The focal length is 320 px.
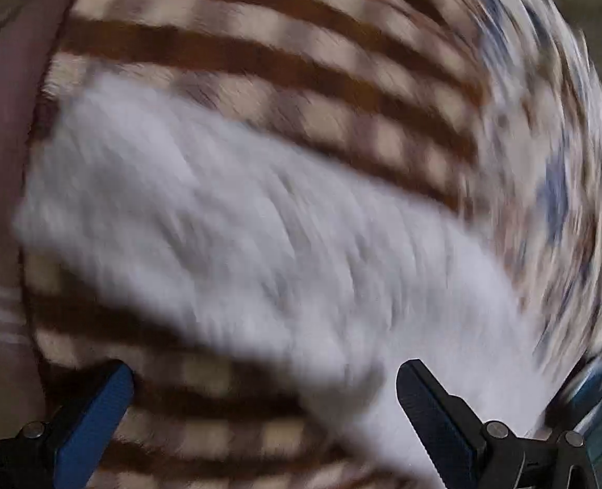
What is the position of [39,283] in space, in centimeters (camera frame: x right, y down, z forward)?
(-7.6, 1.0, 7.0)

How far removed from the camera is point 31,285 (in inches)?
2.72

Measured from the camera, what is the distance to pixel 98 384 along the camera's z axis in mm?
73

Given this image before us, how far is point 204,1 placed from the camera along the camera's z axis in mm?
79

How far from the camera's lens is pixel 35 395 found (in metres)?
0.07

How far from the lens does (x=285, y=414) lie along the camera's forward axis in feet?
0.37

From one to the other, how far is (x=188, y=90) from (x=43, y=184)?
0.167 feet

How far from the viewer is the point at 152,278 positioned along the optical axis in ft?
0.27

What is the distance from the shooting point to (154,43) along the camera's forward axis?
75mm

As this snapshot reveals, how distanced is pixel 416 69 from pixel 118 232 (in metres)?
0.13

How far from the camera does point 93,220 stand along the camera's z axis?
0.07m

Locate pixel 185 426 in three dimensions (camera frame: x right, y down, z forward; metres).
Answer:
(-0.040, 0.065, 0.096)

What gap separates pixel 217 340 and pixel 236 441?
47 millimetres

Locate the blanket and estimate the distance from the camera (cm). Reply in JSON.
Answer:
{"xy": [272, 49], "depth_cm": 9.1}

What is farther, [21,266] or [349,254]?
[349,254]

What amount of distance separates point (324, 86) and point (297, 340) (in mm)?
87

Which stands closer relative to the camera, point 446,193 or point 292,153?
point 292,153

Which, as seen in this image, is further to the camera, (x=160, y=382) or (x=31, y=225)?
(x=160, y=382)
